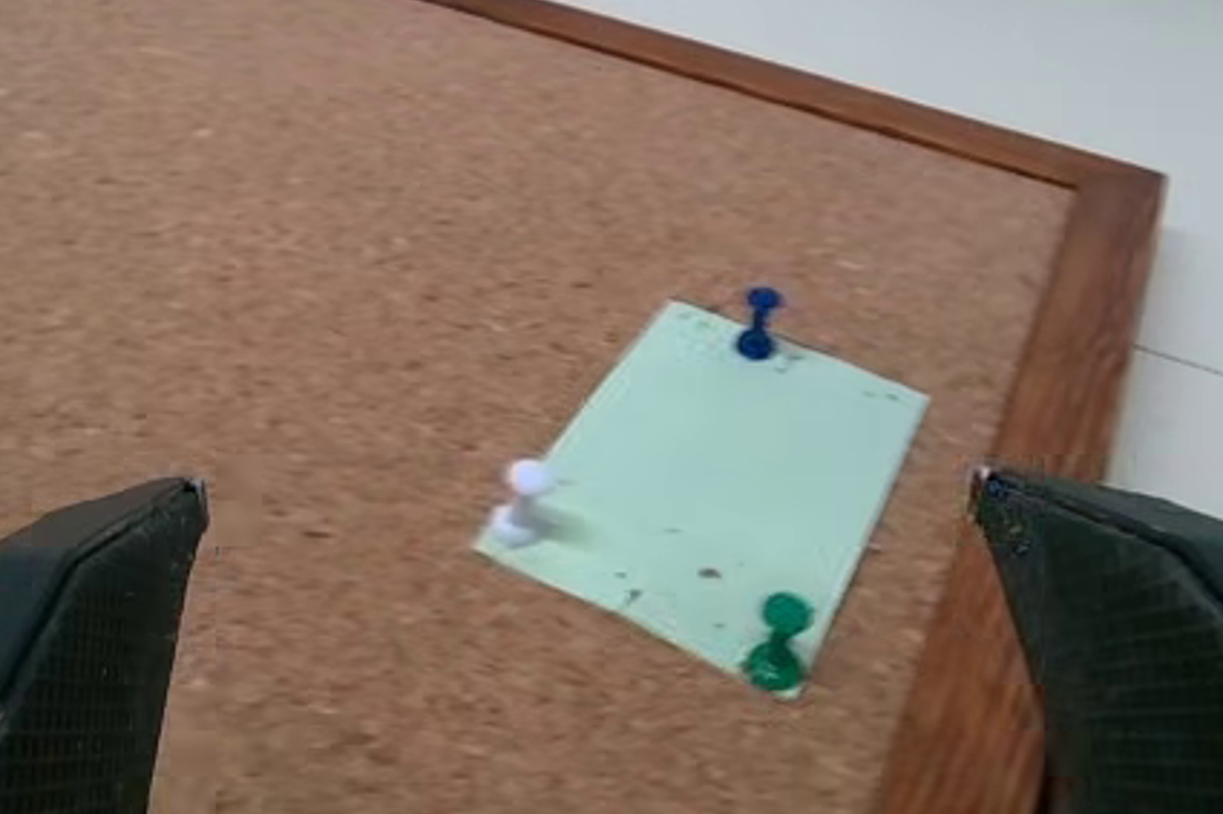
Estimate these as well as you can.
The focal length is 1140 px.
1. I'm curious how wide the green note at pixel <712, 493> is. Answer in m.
Probably around 0.050 m.
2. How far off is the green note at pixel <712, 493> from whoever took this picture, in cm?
Its depth is about 17.8 cm.
